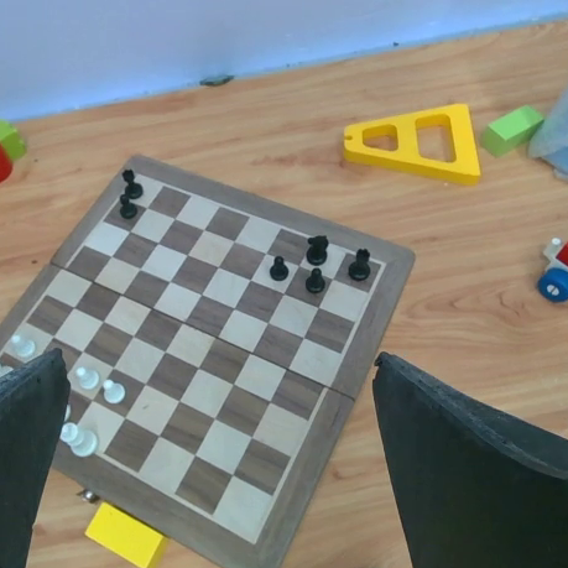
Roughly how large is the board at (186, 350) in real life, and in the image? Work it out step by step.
Actual span ~ 28.7 cm
Opposite edges: (33, 281), (343, 422)
Apparent span = sqrt((343 - 33)**2 + (422 - 281)**2) = 341 px
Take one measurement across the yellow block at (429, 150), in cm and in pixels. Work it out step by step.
Actual span ~ 10.8 cm
Opposite edges: (362, 163), (475, 142)
Apparent span = sqrt((475 - 362)**2 + (163 - 142)**2) = 115 px
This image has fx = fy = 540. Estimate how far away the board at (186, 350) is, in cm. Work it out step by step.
Distance = focal length * actual span / apparent span = 540 * 28.7 / 341 = 45.4 cm
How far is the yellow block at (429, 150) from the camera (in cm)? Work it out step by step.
Distance = focal length * actual span / apparent span = 540 * 10.8 / 115 = 50.7 cm
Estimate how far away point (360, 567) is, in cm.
36.0
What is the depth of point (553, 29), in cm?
60.1
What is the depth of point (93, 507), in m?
0.40
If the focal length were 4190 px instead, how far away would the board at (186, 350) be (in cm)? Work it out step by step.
Distance = focal length * actual span / apparent span = 4190 * 28.7 / 341 = 352.6 cm
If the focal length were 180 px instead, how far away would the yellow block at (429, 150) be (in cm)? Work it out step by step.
Distance = focal length * actual span / apparent span = 180 * 10.8 / 115 = 16.9 cm
